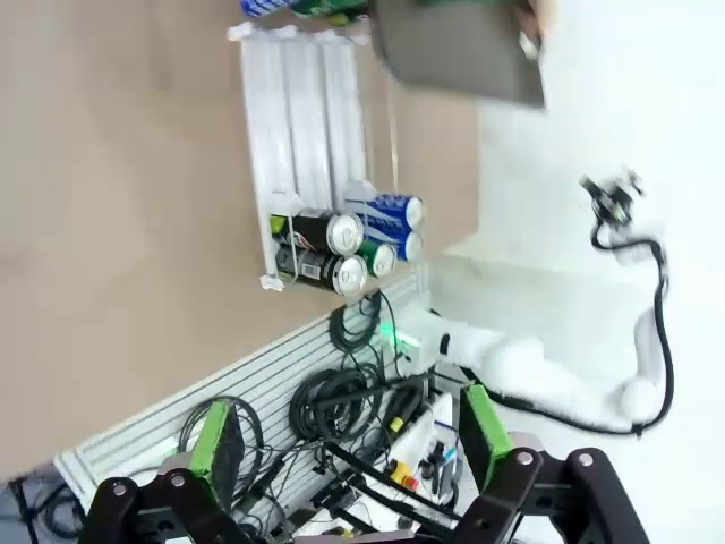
Does the blue can at x=401, y=212 have a width larger than 5 inches? True or false?
False.
For this image, determine the depth of the blue can at x=401, y=212. I need it in inches. Digits only.
23.7
Please report the distance between the lens and the green can at x=378, y=255. I need it in inches. Digits only.
22.3
